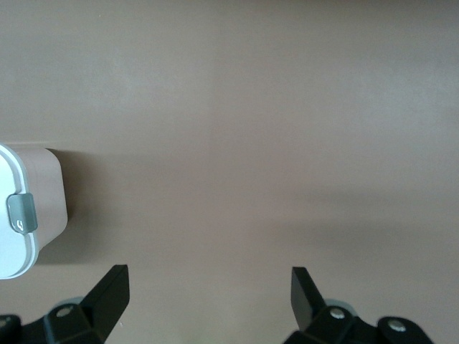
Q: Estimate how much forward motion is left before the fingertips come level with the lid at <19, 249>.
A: about 279 mm
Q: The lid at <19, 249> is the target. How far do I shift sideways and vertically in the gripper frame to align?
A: left 333 mm, down 97 mm
